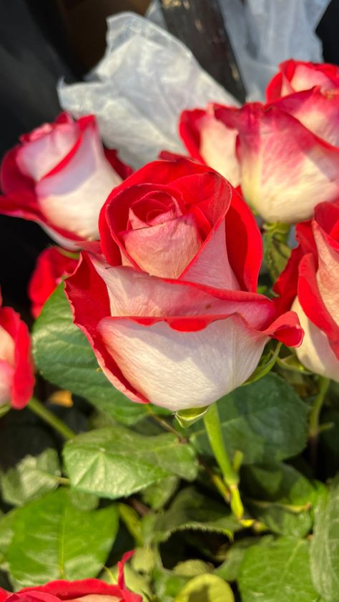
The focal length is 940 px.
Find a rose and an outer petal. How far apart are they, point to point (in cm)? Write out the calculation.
Rose: at (175, 287), depth ≈ 21.5 cm
Outer petal: at (173, 332), depth ≈ 22.5 cm
Gap across the image ≈ 1.1 cm
Depth gap = 22.5 - 21.5 = 1.0 cm
Straight-line distance = sqrt(gap across the image^2 + depth gap^2) = sqrt(1.1^2 + 1.0^2) = 1.5 cm
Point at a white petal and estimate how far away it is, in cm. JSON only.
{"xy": [168, 298], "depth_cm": 22.0}
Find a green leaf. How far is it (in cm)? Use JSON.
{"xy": [76, 361], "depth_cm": 32.1}
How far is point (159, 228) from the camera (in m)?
0.218
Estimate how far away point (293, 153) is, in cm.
29.1
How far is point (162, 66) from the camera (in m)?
0.449
